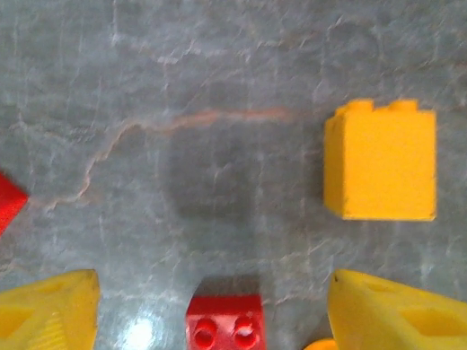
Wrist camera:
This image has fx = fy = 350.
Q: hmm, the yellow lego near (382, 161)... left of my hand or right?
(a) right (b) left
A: (a) right
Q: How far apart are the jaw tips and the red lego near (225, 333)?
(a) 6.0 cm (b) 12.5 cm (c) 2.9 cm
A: (a) 6.0 cm
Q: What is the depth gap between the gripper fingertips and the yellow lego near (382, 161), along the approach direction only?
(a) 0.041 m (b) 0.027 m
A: (a) 0.041 m
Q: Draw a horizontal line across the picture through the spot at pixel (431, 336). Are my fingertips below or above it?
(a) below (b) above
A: (b) above
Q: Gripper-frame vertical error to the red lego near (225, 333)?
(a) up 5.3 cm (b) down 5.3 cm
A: (b) down 5.3 cm
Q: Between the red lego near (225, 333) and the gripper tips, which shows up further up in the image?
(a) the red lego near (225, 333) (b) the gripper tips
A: (b) the gripper tips
